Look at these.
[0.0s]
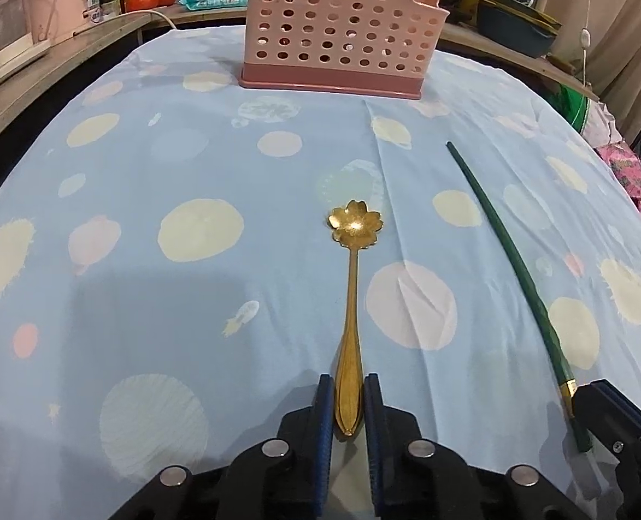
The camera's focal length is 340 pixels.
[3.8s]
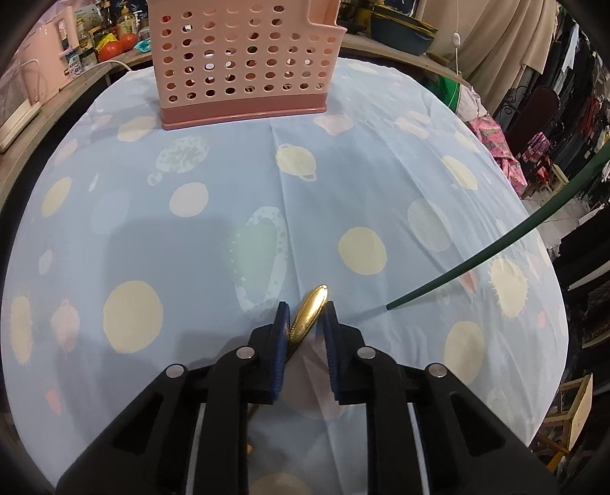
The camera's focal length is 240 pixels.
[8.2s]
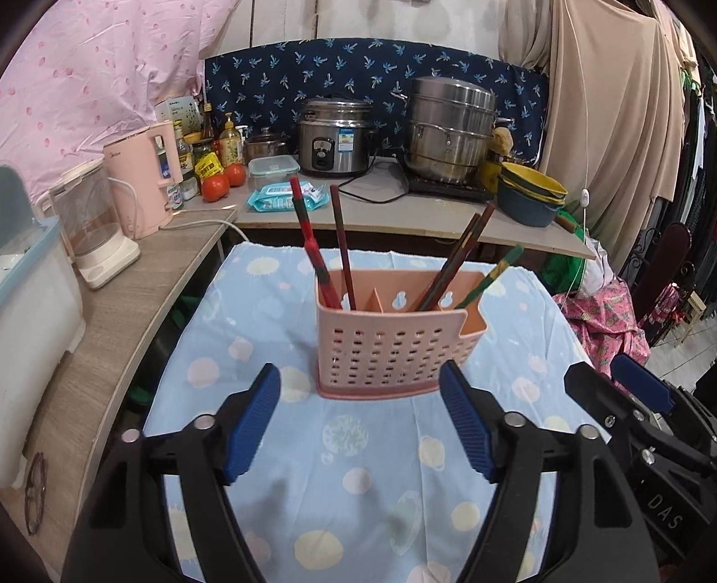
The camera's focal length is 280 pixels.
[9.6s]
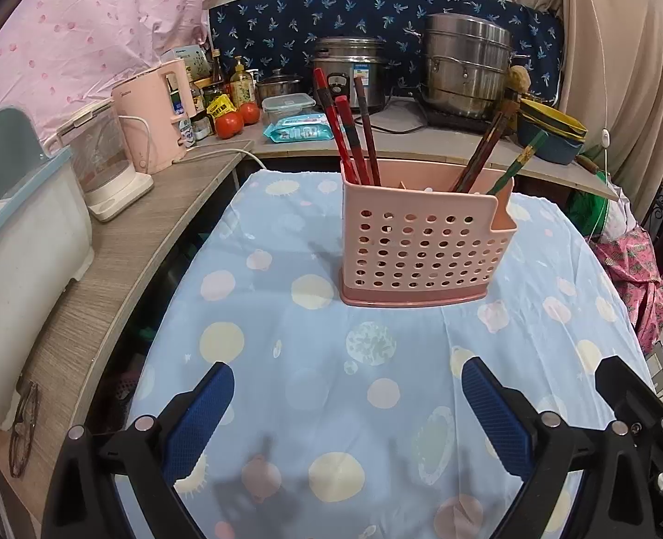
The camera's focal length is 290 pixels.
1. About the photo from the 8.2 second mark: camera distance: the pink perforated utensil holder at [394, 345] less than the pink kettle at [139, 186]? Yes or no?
Yes
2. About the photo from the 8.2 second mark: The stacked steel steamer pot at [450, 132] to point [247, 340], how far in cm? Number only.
71.3
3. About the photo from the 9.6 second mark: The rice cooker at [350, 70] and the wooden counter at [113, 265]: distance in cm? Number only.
78.1
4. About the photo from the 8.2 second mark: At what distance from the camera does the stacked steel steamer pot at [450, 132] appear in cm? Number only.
65.2
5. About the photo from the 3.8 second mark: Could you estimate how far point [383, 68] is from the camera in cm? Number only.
39.8
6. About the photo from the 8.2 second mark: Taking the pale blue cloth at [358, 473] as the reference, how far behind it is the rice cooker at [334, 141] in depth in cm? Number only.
50.8
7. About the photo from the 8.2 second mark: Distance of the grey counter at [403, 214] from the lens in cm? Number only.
67.3
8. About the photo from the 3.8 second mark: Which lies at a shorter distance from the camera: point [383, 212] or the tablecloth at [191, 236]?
tablecloth at [191, 236]
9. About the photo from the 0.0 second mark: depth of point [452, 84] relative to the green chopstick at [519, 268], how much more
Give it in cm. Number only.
18.8
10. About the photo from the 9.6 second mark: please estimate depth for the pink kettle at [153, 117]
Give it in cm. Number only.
46.1
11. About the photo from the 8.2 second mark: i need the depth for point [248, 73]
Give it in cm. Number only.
79.9
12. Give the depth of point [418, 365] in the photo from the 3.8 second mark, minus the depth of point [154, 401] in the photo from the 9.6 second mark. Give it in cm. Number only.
-11.4
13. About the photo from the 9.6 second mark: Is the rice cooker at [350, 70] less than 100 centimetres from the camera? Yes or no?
Yes
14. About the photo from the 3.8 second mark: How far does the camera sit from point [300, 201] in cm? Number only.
16.2
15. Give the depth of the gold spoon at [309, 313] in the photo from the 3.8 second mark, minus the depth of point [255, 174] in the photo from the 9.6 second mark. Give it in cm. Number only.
-44.5
